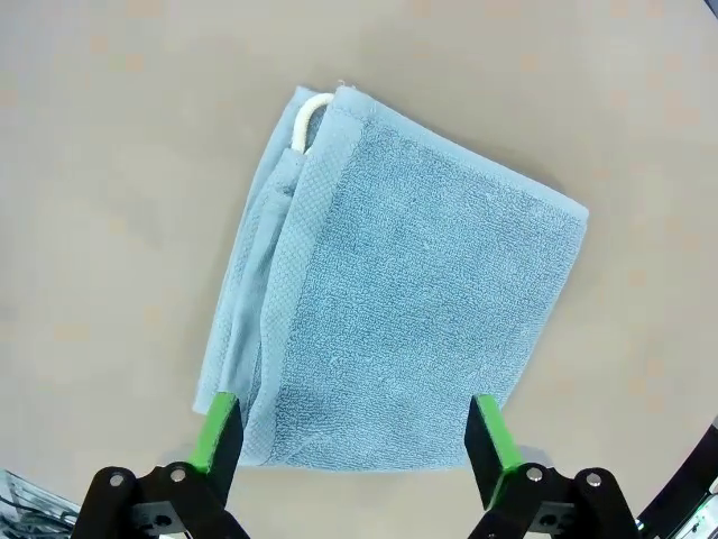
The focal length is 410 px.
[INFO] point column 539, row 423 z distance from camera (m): 0.282
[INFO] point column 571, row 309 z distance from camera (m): 0.243
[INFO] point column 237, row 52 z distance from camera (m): 0.161
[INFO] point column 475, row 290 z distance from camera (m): 0.216
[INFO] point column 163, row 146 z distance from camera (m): 0.171
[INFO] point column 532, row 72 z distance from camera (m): 0.182
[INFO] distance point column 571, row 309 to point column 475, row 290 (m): 0.083
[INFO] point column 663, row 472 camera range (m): 0.384
